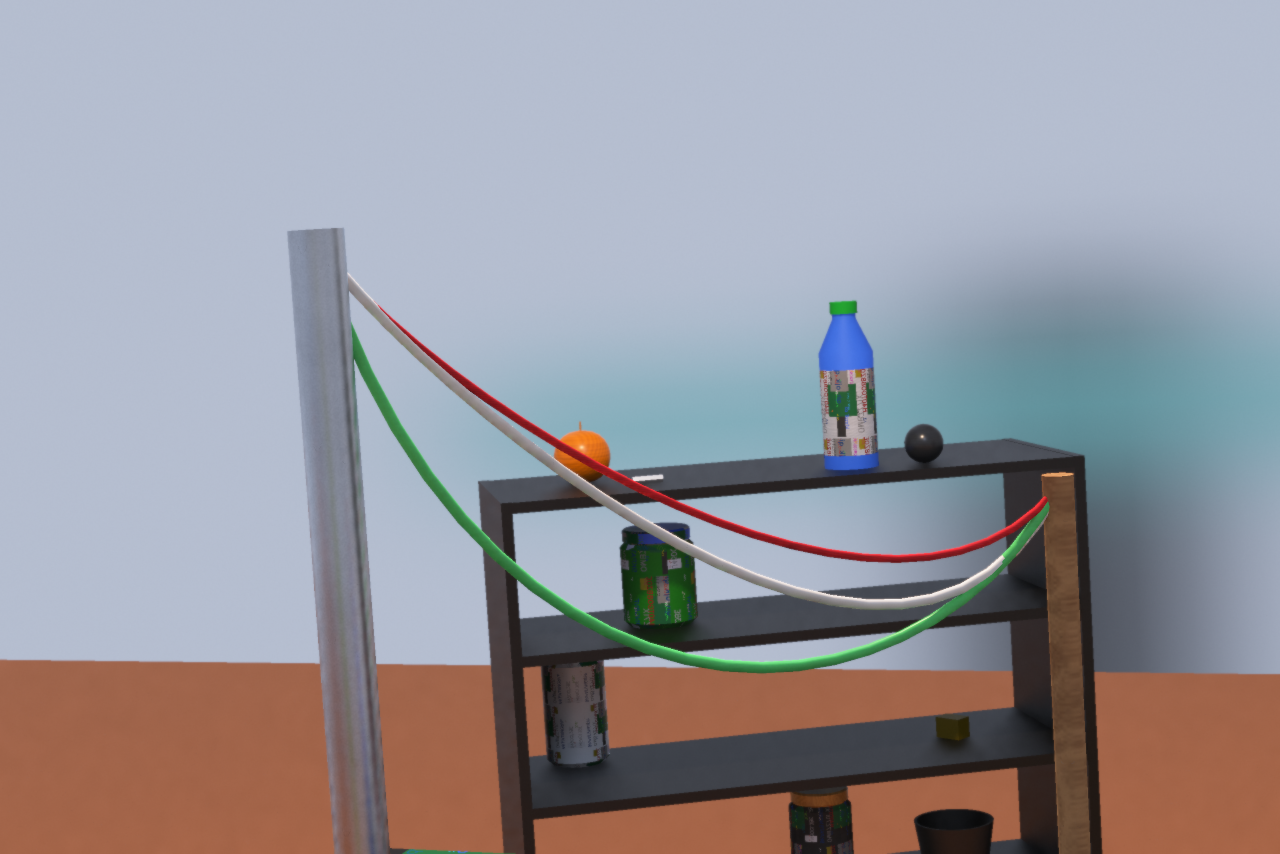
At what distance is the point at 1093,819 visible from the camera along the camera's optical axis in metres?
2.372

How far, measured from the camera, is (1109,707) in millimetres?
4731

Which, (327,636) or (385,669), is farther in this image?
(385,669)

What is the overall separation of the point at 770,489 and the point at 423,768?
244.9 cm

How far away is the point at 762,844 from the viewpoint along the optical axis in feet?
12.597

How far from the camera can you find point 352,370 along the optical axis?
2.407ft

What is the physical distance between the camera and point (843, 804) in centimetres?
243.1

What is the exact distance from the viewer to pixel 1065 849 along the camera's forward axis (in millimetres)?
861

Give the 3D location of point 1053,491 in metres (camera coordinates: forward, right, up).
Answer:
(0.848, 0.162, -0.025)

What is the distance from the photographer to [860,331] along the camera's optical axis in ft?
7.709

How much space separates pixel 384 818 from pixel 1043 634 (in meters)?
1.817

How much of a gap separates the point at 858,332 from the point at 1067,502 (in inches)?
59.29

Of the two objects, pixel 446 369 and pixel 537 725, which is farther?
pixel 537 725

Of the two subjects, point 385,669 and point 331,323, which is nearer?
point 331,323

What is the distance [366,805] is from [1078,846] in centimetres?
29.6

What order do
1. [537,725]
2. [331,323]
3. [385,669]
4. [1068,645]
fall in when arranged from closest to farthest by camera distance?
[331,323] → [1068,645] → [537,725] → [385,669]

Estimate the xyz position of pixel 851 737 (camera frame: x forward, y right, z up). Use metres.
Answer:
(2.490, 0.244, -0.358)

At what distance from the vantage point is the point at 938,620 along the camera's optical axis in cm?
83.3

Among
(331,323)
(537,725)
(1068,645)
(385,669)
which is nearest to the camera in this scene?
(331,323)

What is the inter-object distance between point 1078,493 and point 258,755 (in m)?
2.851

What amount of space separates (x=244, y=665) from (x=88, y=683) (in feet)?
1.353

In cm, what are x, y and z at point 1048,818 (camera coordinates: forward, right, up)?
(250.5, 47.4, -45.4)

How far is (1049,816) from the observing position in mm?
2501
